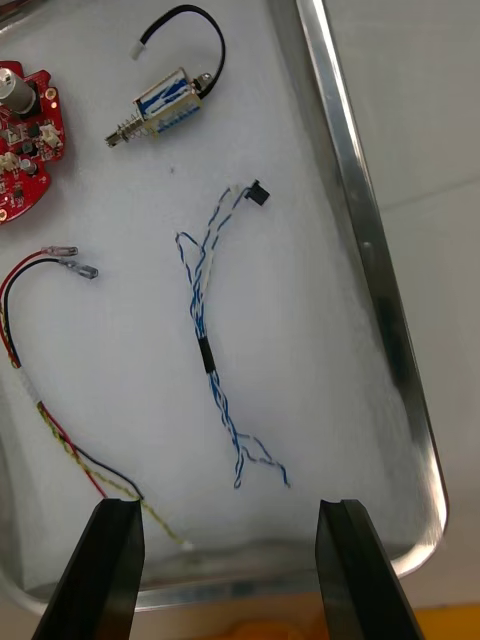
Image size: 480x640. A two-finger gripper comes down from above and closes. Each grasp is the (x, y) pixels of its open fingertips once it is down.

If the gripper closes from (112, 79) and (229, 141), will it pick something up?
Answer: Yes

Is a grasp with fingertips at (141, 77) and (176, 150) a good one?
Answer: Yes

